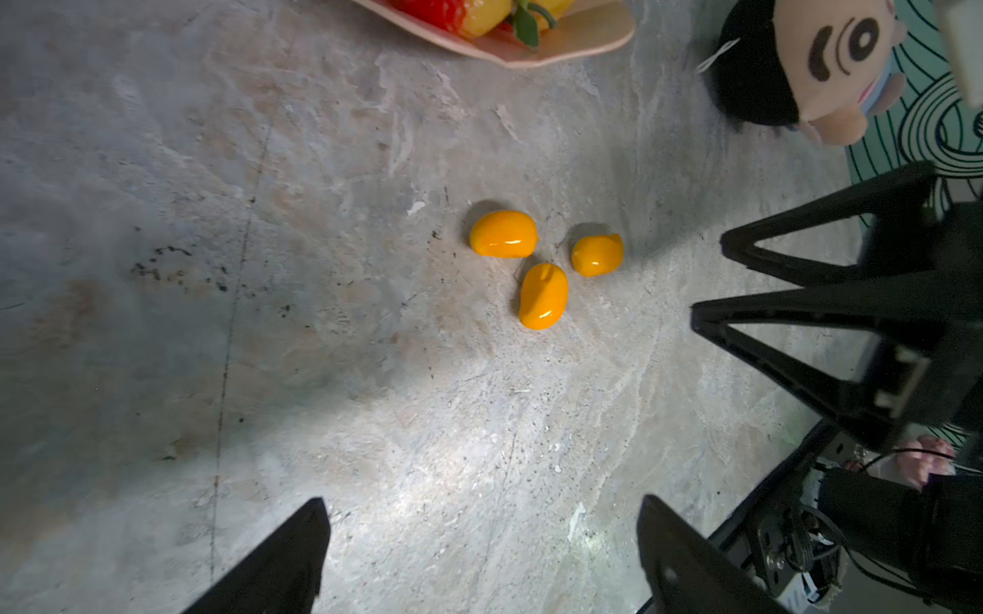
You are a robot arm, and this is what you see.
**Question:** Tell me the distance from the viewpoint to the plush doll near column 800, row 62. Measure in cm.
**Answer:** 24.2 centimeters.

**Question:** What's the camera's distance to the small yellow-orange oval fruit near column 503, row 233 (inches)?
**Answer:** 7.3 inches.

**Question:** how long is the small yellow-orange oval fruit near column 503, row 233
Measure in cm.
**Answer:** 3.7 centimeters.

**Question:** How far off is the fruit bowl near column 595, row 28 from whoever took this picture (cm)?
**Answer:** 16.2 centimeters.

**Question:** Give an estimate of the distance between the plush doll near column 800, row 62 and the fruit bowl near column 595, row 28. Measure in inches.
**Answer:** 7.6 inches.

